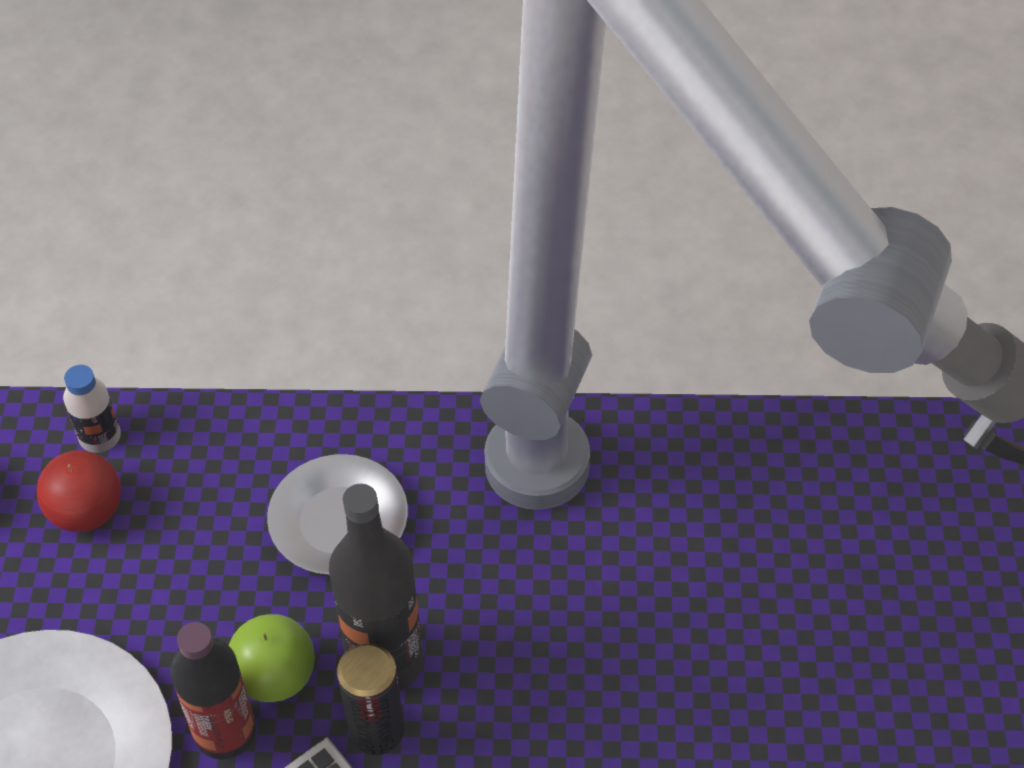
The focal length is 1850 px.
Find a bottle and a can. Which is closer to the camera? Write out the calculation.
Bottle: pixel (90, 410), depth ≈ 191.1 cm
Can: pixel (371, 698), depth ≈ 166.3 cm
Depths: 166.3 < 191.1
Answer: can
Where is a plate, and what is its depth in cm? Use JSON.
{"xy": [319, 507], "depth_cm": 192.3}
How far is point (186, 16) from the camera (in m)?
3.559
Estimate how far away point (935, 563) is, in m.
1.878
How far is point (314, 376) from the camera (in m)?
3.058
